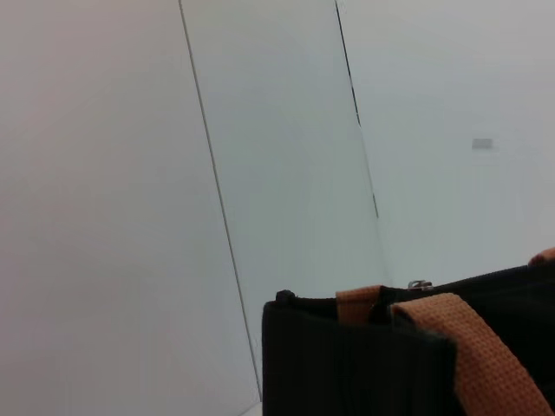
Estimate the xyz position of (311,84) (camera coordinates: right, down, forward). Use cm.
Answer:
(6.3, -19.8, 83.0)

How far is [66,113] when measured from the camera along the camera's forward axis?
0.47 meters

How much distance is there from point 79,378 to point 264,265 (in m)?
0.28

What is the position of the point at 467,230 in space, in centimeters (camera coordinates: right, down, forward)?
(34.3, 3.6, 93.0)

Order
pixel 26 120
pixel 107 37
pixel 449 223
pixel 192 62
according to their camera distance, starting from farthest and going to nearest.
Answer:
pixel 449 223
pixel 192 62
pixel 107 37
pixel 26 120

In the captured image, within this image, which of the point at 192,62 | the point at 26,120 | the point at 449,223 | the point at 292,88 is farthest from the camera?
the point at 449,223

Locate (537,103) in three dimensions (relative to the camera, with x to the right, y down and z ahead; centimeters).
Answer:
(42.7, -17.2, 86.0)

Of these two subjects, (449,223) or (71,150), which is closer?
(71,150)

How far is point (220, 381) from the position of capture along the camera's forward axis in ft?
1.88

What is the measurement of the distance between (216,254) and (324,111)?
366mm

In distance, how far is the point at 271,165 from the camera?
71.4 centimetres

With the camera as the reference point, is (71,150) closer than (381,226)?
Yes

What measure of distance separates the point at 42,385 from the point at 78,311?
6.3 centimetres

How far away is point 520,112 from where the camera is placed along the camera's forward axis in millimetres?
870

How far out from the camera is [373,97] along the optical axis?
941 millimetres

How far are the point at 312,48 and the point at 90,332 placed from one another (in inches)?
22.84

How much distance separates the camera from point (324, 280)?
783 mm

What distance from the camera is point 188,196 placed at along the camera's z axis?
22.53 inches

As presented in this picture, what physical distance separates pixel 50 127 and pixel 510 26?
0.73 metres

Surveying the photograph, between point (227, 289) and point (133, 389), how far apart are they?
16.0cm

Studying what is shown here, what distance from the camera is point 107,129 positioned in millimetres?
499

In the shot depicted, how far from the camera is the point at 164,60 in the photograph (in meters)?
0.58

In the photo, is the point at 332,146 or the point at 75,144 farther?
the point at 332,146
